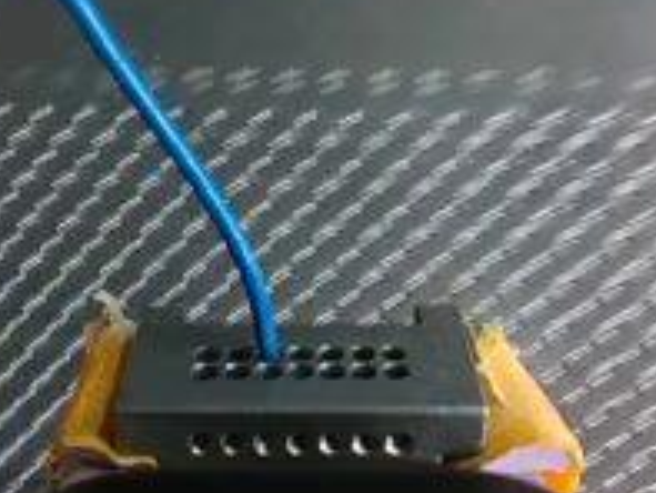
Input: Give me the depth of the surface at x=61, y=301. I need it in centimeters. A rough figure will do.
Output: ~47 cm
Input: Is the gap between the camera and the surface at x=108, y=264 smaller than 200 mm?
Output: No
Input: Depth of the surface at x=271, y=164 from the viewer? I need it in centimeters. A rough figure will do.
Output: ~43 cm
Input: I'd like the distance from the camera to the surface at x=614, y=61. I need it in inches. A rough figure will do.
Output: ~16 in
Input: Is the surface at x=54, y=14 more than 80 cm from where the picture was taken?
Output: No
